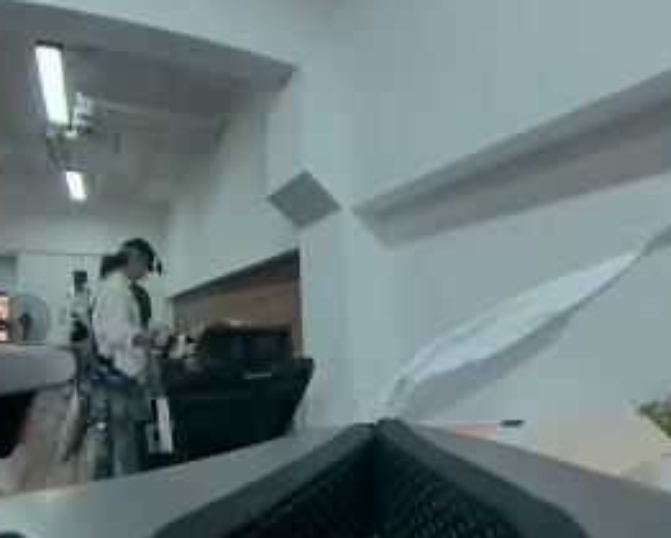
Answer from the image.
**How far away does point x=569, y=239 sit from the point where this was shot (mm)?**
894 millimetres

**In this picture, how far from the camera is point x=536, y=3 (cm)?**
77.5 centimetres

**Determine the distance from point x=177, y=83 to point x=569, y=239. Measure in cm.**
343.0 centimetres

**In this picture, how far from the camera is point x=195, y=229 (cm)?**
419.6 centimetres

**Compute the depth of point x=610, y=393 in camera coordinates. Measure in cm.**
79.4 centimetres

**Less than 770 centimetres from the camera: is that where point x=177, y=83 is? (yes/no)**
yes

